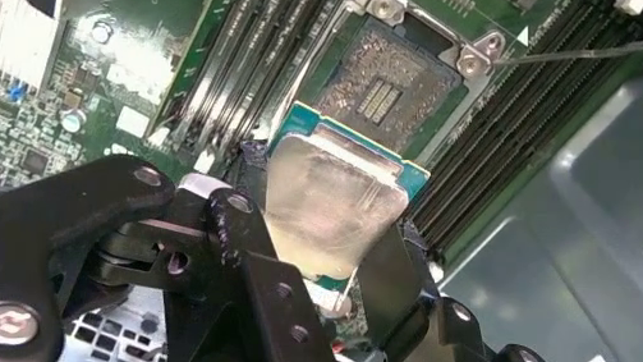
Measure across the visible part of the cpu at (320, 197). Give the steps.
Physical span ≈ 4.0 cm
Edges: (266, 168), (383, 232)
Span in pixels = √((383 - 266)² + (232 - 168)²) = 133 px
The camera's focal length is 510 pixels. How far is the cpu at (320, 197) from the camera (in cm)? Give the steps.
Depth = focal length × physical span / span in pixels = 510 × 4.0 / 133 = 15.3 cm
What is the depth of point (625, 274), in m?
0.19
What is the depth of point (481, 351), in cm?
10.8
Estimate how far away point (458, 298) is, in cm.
27.1
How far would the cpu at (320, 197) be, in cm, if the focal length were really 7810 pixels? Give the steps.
Depth = focal length × physical span / span in pixels = 7810 × 4.0 / 133 = 234.9 cm
